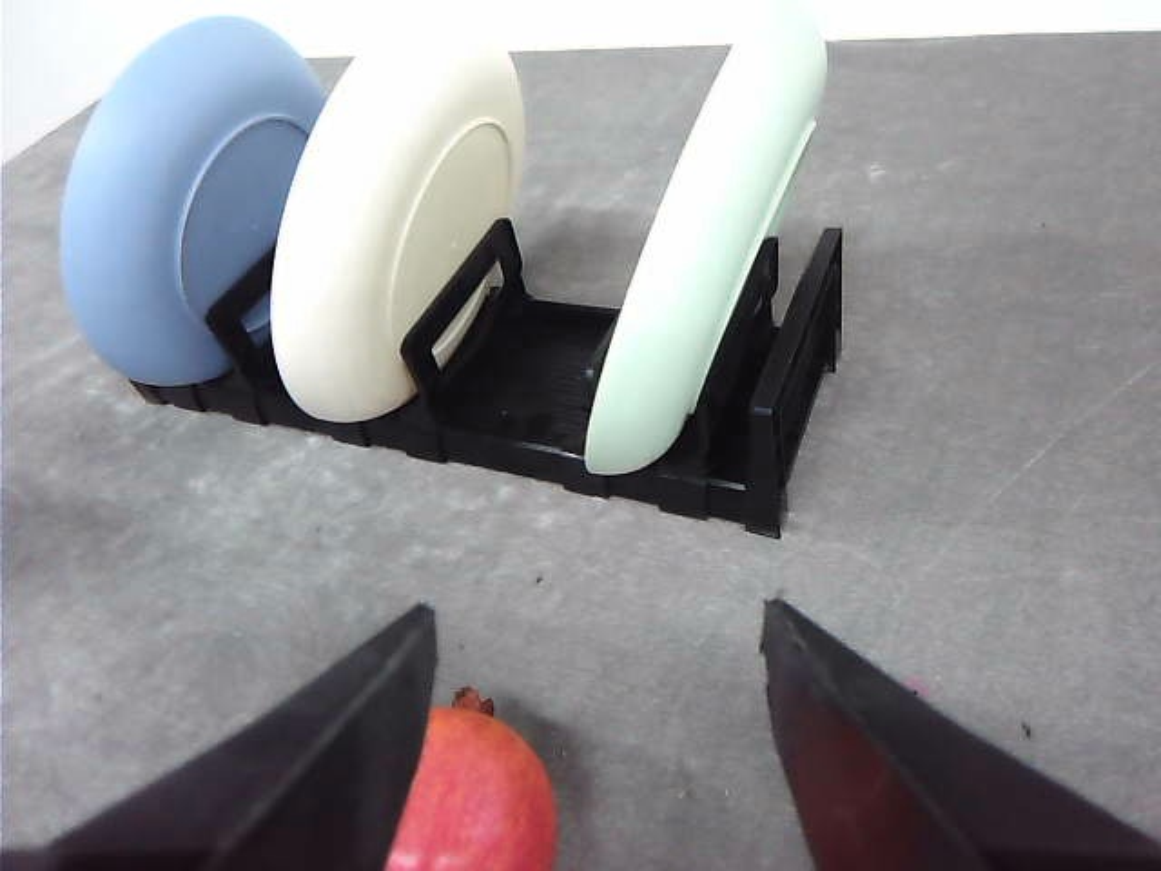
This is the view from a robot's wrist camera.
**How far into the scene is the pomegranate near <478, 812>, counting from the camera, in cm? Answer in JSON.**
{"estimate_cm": 23.6}

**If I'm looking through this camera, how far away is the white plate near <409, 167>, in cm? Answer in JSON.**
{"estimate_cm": 31.8}

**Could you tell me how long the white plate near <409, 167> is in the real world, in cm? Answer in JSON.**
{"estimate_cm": 16.7}

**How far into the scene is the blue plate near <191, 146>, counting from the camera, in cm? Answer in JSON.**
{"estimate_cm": 37.5}

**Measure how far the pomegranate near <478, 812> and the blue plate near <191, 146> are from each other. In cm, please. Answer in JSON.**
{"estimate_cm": 31.5}

